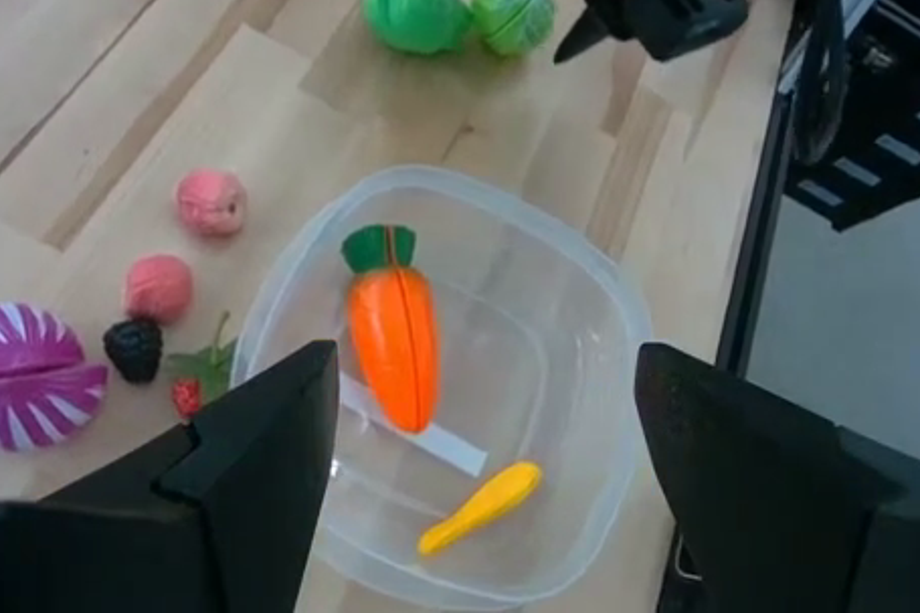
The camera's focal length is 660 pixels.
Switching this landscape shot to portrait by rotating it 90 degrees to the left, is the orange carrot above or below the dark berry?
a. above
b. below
a.
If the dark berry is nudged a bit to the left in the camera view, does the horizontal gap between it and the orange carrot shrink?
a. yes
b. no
b.
